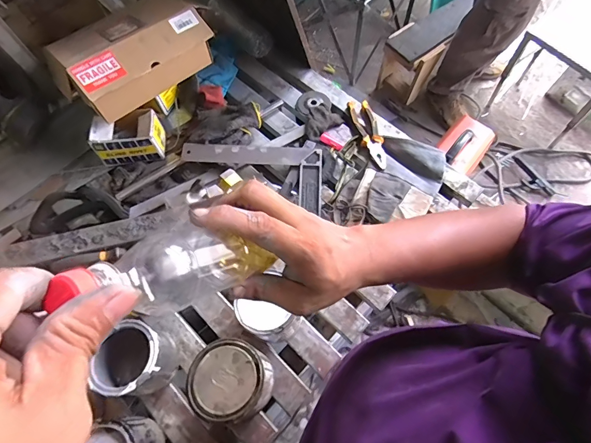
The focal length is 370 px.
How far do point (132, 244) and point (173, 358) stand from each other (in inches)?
8.66

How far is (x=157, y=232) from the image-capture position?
0.722 meters

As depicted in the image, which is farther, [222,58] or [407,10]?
[407,10]

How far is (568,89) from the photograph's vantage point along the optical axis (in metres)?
1.437

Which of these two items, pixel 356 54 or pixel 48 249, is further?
pixel 356 54

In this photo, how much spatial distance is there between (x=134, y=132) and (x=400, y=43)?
102.5cm

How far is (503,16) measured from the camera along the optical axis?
106.2 cm

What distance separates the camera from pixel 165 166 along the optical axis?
2.700 feet

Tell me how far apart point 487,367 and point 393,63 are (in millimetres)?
1479

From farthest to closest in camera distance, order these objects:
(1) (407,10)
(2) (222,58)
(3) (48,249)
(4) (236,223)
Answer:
(1) (407,10)
(2) (222,58)
(3) (48,249)
(4) (236,223)

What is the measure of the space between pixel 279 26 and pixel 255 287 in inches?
28.44

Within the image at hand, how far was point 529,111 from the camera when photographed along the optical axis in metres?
1.490

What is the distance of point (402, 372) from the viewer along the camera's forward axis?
1.265ft

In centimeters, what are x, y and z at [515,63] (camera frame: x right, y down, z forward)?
(90.9, -65.1, 142.5)

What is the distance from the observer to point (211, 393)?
53.1cm

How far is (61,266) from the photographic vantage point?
0.706 meters

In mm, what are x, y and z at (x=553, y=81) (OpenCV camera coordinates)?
(1150, -624, 1530)

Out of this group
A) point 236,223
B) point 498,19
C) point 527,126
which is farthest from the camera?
point 527,126

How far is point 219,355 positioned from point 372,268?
0.296m

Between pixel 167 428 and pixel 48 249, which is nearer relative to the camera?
pixel 167 428

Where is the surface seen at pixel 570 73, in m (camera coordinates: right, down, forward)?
(1.145, -0.616, 1.423)

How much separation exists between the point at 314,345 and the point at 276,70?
68.5 cm

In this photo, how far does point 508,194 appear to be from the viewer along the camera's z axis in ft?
4.387
